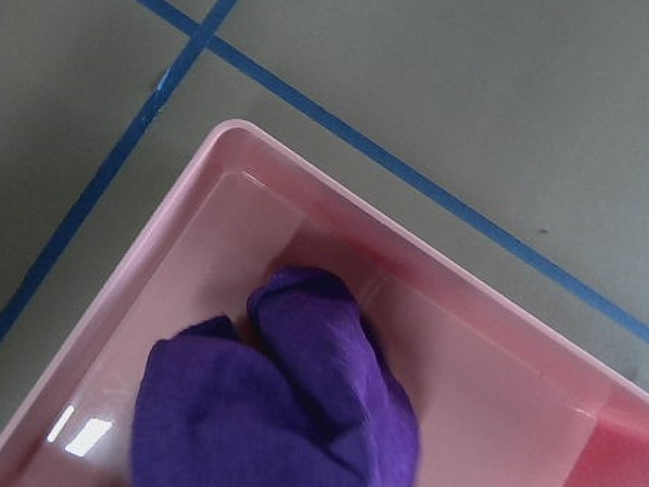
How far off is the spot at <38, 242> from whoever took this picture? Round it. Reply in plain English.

The distance from the camera to the spot at <38, 242> comes out to 0.41 metres.

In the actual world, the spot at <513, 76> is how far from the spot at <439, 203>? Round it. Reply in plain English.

In the real scene, the spot at <513, 76> and the spot at <439, 203> are separated by 0.10 metres, point to point.

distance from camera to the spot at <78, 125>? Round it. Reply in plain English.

The distance between the lens and the spot at <78, 125> is 0.41 metres.

